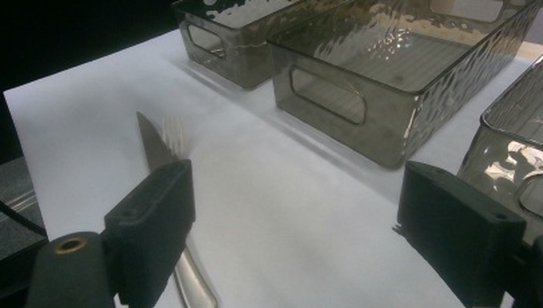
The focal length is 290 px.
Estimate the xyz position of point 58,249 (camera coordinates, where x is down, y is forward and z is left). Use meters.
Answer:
(0.020, 0.059, 0.045)

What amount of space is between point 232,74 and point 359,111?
0.581 ft

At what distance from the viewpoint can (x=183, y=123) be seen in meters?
0.325

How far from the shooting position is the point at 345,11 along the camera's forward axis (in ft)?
1.098

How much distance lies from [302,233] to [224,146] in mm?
123

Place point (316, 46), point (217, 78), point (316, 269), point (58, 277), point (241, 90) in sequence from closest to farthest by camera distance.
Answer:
1. point (58, 277)
2. point (316, 269)
3. point (316, 46)
4. point (241, 90)
5. point (217, 78)

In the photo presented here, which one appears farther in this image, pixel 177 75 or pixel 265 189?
pixel 177 75

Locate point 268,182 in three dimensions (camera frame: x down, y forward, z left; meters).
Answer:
(0.025, 0.250, 0.003)

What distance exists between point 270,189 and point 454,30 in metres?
0.338

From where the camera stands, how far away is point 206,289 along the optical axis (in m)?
0.186

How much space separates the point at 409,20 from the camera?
41.6 centimetres

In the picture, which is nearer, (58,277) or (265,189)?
(58,277)

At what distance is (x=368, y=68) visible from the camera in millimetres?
362

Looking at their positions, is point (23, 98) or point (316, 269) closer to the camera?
point (316, 269)

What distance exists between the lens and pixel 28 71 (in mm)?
962

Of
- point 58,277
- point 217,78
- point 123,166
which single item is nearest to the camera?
point 58,277

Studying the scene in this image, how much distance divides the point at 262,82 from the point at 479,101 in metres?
0.236

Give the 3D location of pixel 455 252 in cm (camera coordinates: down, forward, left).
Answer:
(2.6, 7.5, -4.8)

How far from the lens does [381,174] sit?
24.3cm

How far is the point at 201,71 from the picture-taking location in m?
0.406

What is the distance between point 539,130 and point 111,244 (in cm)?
33.7

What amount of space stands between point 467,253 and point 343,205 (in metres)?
0.155

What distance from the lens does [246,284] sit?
189 millimetres
